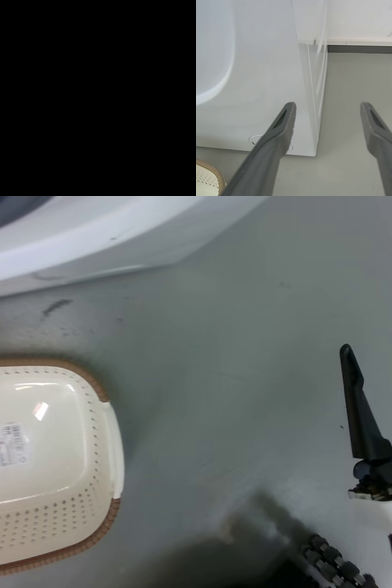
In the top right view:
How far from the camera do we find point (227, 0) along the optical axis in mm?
190

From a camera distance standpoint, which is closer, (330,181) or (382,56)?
(330,181)

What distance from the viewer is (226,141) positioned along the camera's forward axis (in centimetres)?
48.3

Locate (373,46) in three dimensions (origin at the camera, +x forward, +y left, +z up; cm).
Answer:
(78.5, -41.0, 26.9)

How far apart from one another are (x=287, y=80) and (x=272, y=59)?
40 mm

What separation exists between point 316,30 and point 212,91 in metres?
0.246

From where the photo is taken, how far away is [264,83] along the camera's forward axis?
0.895 feet

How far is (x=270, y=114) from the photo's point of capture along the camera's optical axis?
0.339m

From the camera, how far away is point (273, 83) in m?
0.269

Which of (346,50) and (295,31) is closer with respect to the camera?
(295,31)

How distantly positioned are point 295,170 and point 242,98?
28.4 cm

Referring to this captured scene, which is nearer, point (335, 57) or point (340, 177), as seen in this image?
point (340, 177)

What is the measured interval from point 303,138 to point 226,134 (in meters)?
0.200

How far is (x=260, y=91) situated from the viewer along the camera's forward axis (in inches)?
11.39

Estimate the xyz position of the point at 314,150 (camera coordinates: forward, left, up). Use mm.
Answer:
(438, -56, -141)

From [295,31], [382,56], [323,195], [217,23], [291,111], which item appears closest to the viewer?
[291,111]

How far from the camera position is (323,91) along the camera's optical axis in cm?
64.3

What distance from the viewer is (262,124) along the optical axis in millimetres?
374

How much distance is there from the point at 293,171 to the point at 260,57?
365 millimetres

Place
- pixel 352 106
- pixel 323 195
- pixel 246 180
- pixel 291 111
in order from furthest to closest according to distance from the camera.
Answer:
pixel 352 106, pixel 323 195, pixel 291 111, pixel 246 180

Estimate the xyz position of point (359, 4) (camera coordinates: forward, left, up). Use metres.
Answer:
(0.673, -0.284, 0.414)

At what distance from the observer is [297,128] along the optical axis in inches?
14.17

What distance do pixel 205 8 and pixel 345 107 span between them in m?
0.507
